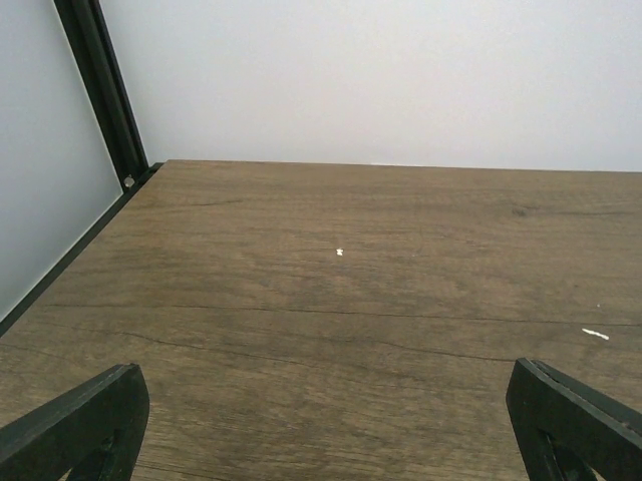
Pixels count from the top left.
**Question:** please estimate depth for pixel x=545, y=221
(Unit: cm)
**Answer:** approx. 35.2 centimeters

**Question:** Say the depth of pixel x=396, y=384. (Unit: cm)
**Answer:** approx. 22.2 centimeters

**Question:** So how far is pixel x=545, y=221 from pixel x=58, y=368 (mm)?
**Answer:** approx. 389 millimeters

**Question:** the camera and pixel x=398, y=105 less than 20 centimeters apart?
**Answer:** no

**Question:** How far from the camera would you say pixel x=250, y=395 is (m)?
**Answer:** approx. 0.218 meters

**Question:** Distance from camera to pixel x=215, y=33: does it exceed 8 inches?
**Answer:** yes

